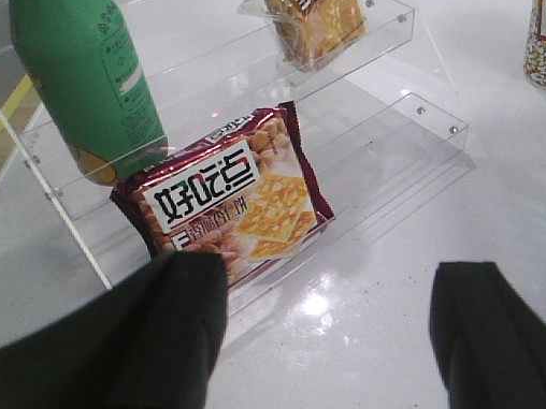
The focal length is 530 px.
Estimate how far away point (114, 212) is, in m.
0.51
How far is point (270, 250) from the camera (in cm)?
41.9
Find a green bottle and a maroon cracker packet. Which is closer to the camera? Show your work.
Green bottle: pixel (72, 43), depth ≈ 30.8 cm
Maroon cracker packet: pixel (238, 194), depth ≈ 38.5 cm
Depths: 30.8 < 38.5
Answer: green bottle
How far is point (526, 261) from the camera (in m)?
0.44
